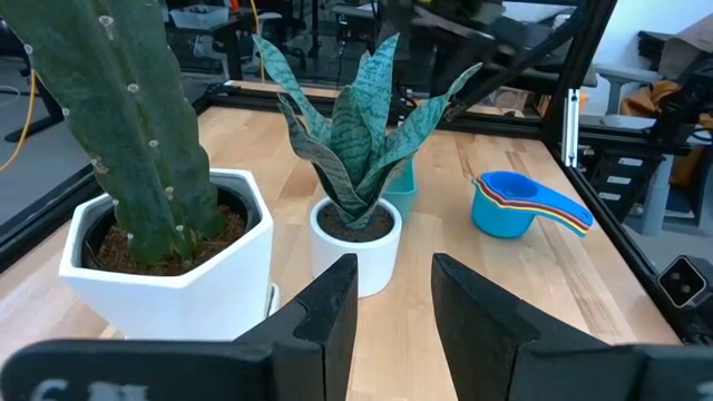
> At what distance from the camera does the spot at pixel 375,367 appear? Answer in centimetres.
I'd estimate 32.9 centimetres.
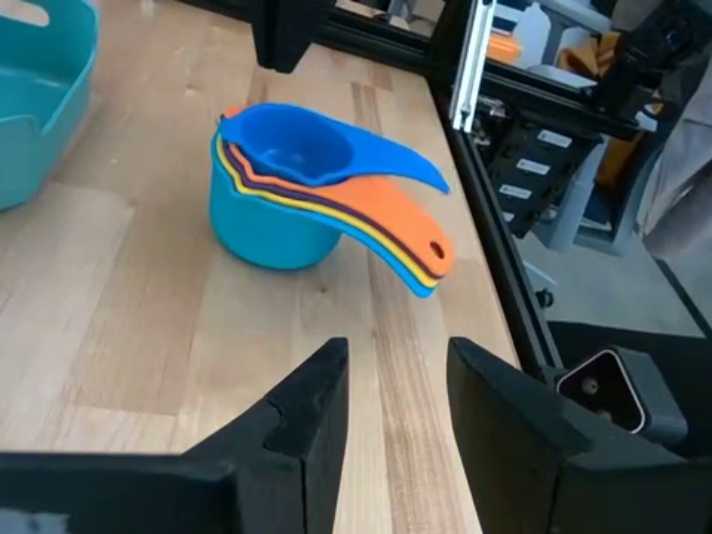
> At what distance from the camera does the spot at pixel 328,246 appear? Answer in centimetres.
I'd estimate 27.4 centimetres.
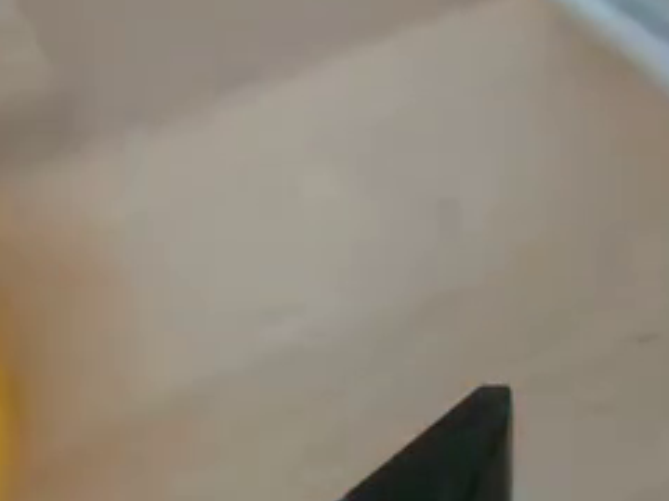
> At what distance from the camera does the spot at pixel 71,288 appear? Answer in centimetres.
I'd estimate 16.8 centimetres.
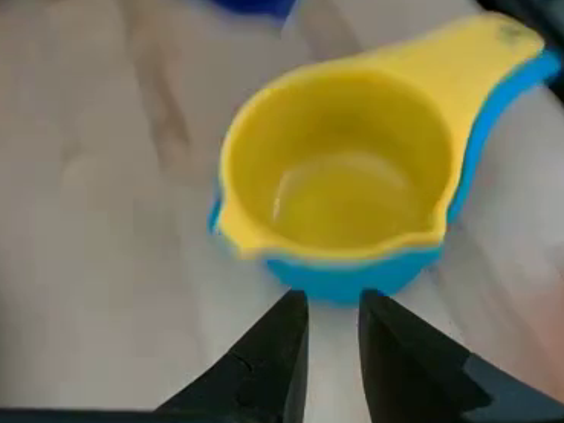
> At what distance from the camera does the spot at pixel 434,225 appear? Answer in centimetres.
I'd estimate 14.9 centimetres.
